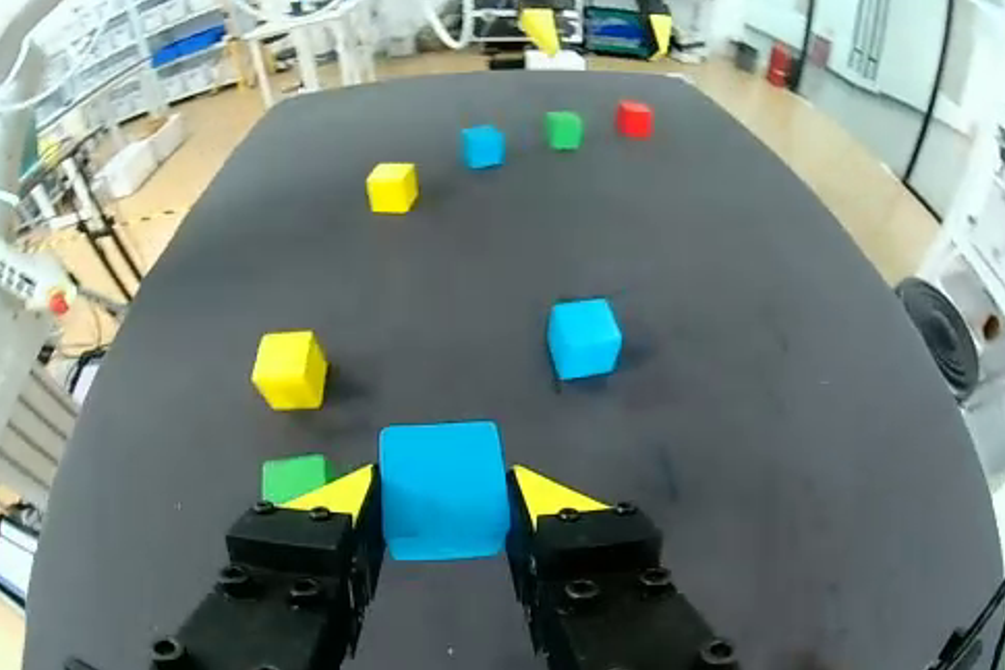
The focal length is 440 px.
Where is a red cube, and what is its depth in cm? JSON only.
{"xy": [635, 115], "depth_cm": 41.5}
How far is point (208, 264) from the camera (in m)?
0.326
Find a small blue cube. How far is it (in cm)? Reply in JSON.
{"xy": [583, 326], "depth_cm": 21.7}
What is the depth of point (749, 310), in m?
0.253
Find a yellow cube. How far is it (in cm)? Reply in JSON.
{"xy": [289, 374], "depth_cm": 20.8}
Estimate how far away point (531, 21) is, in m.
0.268
